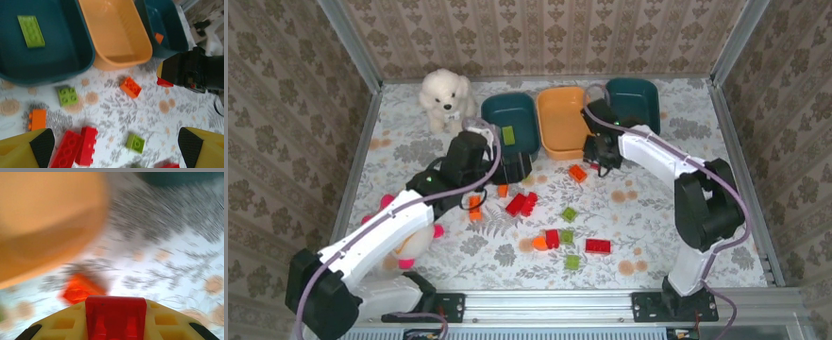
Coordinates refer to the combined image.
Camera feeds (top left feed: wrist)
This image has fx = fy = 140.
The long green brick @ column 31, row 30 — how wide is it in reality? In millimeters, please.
33 mm
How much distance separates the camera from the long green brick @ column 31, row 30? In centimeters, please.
26.5 cm
